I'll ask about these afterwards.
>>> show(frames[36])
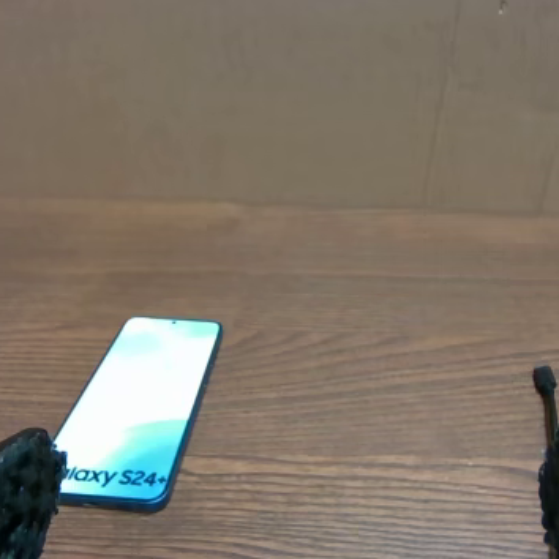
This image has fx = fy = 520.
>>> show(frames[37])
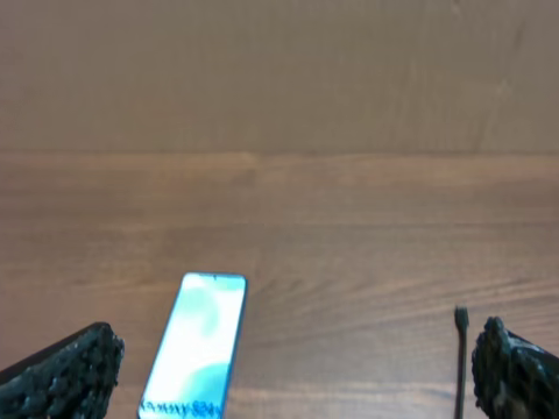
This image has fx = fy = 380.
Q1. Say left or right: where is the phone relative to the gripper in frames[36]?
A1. left

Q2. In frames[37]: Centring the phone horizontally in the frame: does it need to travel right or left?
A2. right

